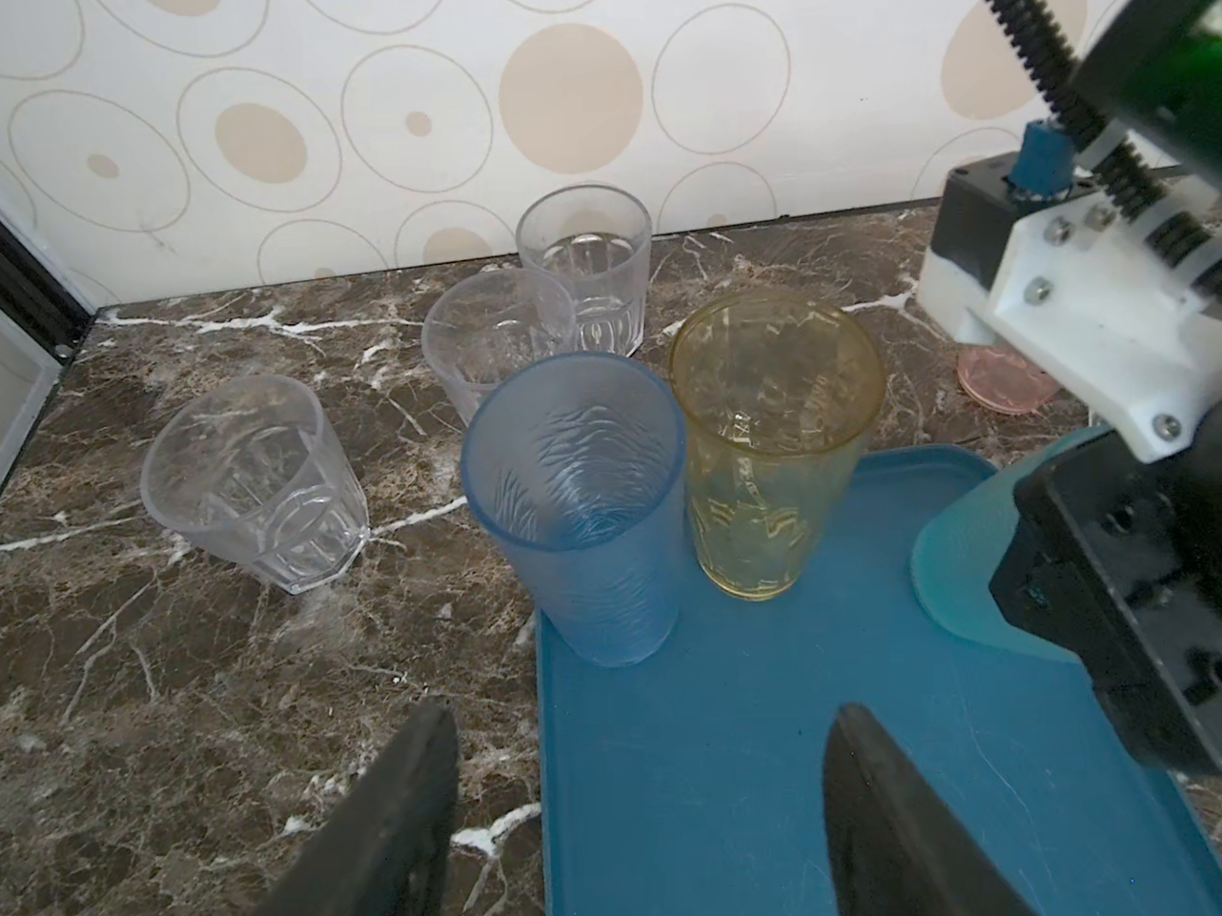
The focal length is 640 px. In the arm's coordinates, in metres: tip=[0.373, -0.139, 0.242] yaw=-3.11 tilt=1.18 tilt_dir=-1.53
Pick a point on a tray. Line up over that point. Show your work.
Tray: pixel (685, 855)
Spot straight below the gripper: (651, 901)
Offset right in the image: about 0.015 m
Offset up in the image: about 0.015 m
Image right, in the arm's axes = (cos(yaw), sin(yaw)) = (cos(-3.11), sin(-3.11)) = (-1.000, -0.032)
Image up, in the arm's axes = (-sin(yaw), cos(yaw)) = (0.032, -1.000)
Move = offset right * image right + offset up * image up = 0.015 * (-1.000, -0.032) + 0.015 * (0.032, -1.000) = (-0.015, -0.015) m
Target = tip + move = (0.373, -0.139) + (-0.015, -0.015) = (0.358, -0.154) m
Distance to move = sqrt((-0.015)^2 + (-0.015)^2) = 0.021 m
Lined up before moving (within 0.02 m)? 0.021 >= 0.02, so no
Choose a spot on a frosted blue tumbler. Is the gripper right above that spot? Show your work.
Frosted blue tumbler: pixel (571, 458)
Spot straight below the gripper: (651, 901)
Offset right in the image: about -0.030 m
Offset up in the image: about 0.141 m
Image right, in the arm's axes = (cos(yaw), sin(yaw)) = (cos(-3.11), sin(-3.11)) = (-1.000, -0.032)
Image up, in the arm's axes = (-sin(yaw), cos(yaw)) = (0.032, -1.000)
Move = offset right * image right + offset up * image up = -0.030 * (-1.000, -0.032) + 0.141 * (0.032, -1.000) = (0.035, -0.140) m
Target = tip + move = (0.373, -0.139) + (0.035, -0.140) = (0.408, -0.279) m
Distance to move = sqrt(0.035^2 + (-0.140)^2) = 0.144 m
Lined up (within 0.02 m)? 0.144 >= 0.02, so no
